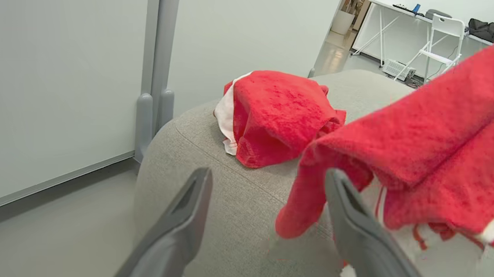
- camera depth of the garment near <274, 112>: 33.8cm
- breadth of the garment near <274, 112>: 14.2cm
